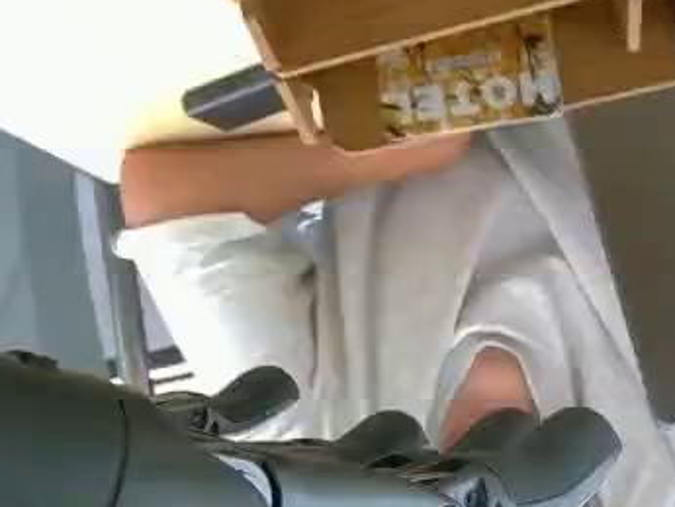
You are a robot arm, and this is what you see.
> Which has the larger depth value, the point at [364, 89] or the point at [163, 134]?
the point at [163, 134]
> Which has the larger depth value, the point at [47, 53] or the point at [527, 339]?
the point at [527, 339]
> Which has the larger depth value, the point at [220, 114] or the point at [398, 363]?
the point at [398, 363]
> The point at [364, 89] and the point at [527, 339]: distance, in centimeters?
41.1 cm
